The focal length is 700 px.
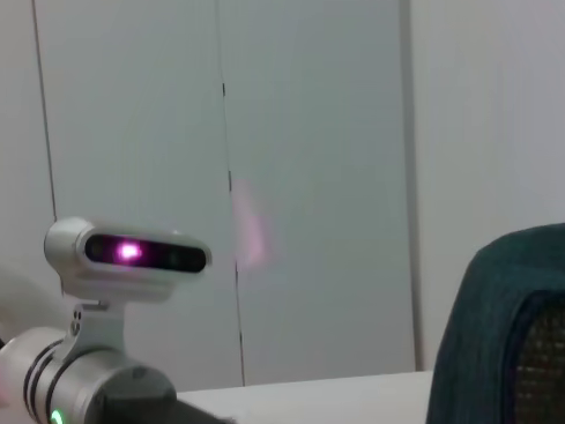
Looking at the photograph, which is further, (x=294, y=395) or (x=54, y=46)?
(x=54, y=46)

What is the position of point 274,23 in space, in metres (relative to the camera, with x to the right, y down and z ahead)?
(-0.017, -0.393, 1.453)

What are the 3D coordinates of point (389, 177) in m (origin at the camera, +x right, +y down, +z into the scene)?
(0.228, -0.074, 1.489)

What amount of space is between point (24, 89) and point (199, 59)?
370 mm

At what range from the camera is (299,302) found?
1.524 meters

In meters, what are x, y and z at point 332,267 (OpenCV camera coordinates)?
(0.107, 0.120, 1.513)

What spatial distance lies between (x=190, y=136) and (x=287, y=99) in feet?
0.722

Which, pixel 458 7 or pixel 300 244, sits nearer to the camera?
pixel 458 7

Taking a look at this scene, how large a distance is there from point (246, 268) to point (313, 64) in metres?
0.459

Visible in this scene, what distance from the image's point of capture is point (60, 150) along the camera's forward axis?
146.7cm

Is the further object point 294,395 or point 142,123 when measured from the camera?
point 142,123

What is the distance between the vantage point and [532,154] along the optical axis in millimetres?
923

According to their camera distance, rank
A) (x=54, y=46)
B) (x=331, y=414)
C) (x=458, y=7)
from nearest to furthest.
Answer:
(x=331, y=414) → (x=458, y=7) → (x=54, y=46)

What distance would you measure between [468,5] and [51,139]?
0.869 m

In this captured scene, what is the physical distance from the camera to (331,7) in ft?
4.757

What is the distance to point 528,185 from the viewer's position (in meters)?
0.939

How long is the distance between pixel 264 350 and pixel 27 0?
2.930ft

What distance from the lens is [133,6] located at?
56.77 inches

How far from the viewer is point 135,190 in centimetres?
148.4

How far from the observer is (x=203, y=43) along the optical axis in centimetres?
145.5

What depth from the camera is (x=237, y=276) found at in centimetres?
151.5

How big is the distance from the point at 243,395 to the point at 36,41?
39.82 inches

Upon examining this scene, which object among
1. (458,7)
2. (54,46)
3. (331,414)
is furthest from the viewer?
(54,46)
